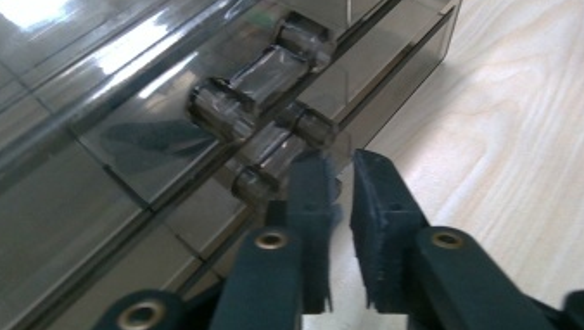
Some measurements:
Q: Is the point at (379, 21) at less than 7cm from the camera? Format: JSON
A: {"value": false}
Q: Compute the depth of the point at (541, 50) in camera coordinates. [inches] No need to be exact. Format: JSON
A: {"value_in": 7}
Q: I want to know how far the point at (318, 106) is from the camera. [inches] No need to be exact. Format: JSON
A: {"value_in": 5}
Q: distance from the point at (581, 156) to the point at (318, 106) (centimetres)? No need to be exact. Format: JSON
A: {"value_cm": 12}
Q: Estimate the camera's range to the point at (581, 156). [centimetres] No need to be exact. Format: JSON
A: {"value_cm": 16}
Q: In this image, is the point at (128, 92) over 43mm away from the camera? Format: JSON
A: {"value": true}
